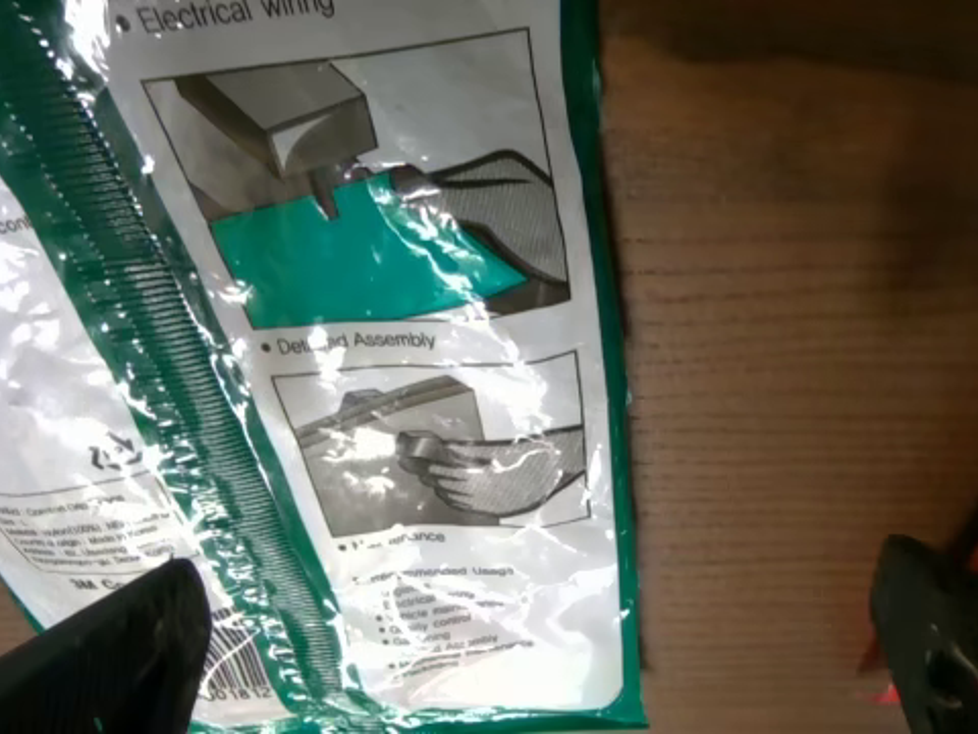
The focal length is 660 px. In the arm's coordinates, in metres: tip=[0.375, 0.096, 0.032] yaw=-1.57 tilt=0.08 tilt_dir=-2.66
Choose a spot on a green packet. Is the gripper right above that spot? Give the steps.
Green packet: pixel (367, 349)
Where the gripper would land: (517, 477)
Offset right in the image ≈ -0.023 m
Offset up in the image ≈ 0.028 m
Image right, in the arm's axes = (cos(yaw), sin(yaw)) = (cos(-1.57), sin(-1.57)) = (0.001, -1.000)
Image up, in the arm's axes = (-sin(yaw), cos(yaw)) = (1.000, 0.001)
Move = offset right × image right + offset up × image up = -0.023 × (0.001, -1.000) + 0.028 × (1.000, 0.001) = (0.028, 0.023) m
Goal = tip + move = (0.375, 0.096) + (0.028, 0.023) = (0.403, 0.119) m
Length of the move = √(0.028² + 0.023²) = 0.036 m
Lined up (within 0.02 m)? 0.036 ≥ 0.02, so no
